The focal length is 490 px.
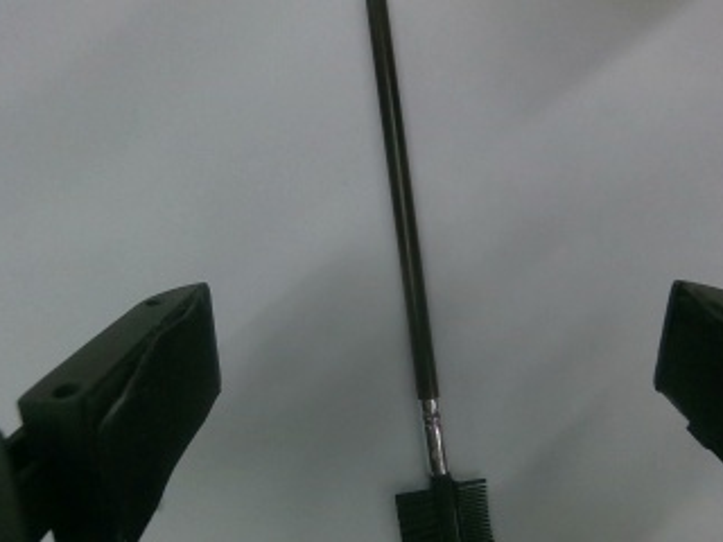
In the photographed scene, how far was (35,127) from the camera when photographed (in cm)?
13.9

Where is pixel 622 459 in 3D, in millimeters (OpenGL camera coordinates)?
(74, -54, -134)

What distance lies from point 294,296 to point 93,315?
56 millimetres

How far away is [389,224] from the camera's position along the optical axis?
0.136m

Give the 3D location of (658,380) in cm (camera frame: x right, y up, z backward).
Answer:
(5.7, -2.1, -9.1)

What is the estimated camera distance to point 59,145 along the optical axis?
5.46 inches

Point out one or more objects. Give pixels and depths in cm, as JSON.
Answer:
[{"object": "handle", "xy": [405, 226], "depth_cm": 13.6}]

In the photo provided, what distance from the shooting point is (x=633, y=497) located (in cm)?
13.4

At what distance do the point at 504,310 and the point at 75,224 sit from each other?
121 millimetres

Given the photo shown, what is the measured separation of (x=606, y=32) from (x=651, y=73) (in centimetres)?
1.7

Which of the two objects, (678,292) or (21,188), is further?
(21,188)

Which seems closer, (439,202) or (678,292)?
(678,292)

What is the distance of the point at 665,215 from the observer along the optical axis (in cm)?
13.4

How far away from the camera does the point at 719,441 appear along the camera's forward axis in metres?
0.076

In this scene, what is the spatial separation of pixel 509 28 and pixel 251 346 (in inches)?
4.51

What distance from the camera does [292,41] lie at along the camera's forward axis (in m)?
0.137

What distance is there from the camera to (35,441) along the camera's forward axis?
0.059 metres
